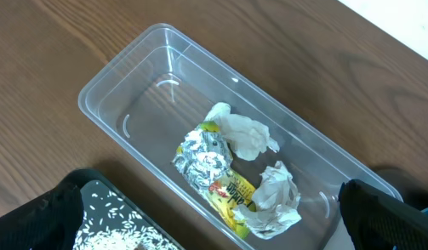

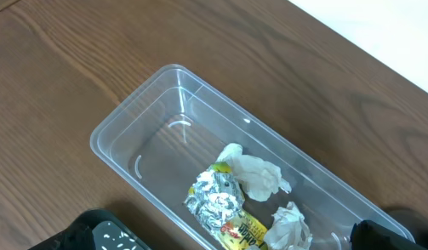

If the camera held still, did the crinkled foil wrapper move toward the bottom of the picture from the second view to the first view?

no

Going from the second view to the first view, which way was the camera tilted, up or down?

down

